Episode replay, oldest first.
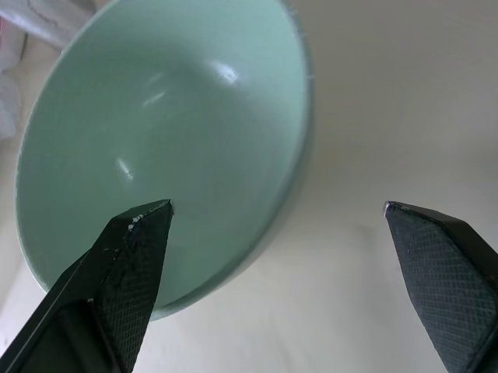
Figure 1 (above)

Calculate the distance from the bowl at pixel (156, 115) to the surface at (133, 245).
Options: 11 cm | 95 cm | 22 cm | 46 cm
11 cm
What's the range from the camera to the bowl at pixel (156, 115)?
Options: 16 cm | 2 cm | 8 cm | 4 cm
16 cm
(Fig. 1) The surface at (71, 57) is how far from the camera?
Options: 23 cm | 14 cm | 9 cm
14 cm
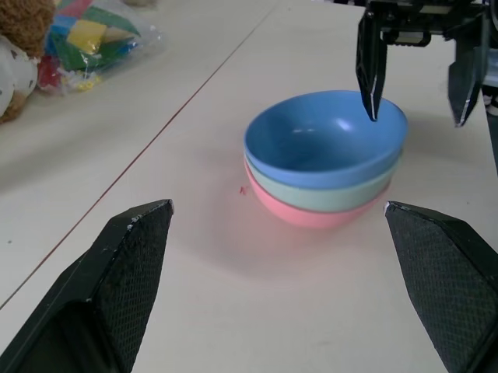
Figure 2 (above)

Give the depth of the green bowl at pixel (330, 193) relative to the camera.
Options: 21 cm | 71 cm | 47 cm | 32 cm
21 cm
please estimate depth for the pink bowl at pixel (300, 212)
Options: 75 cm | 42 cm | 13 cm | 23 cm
23 cm
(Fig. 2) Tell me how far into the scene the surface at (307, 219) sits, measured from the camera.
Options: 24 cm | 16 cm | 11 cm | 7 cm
24 cm
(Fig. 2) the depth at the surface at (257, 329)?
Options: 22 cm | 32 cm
22 cm
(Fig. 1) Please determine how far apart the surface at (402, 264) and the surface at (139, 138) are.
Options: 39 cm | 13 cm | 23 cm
13 cm
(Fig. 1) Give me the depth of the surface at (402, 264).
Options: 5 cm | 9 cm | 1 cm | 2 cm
9 cm
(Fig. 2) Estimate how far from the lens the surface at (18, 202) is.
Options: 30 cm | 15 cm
30 cm
